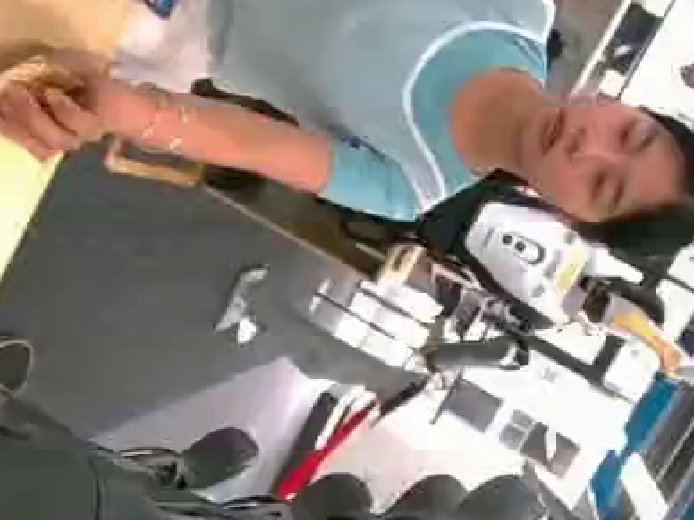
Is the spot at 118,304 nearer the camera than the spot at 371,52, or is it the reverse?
the spot at 371,52
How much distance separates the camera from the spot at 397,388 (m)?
3.5 m
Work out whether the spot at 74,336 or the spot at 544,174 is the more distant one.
the spot at 74,336
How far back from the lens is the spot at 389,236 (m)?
2.4 m
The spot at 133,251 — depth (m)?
2.6 m
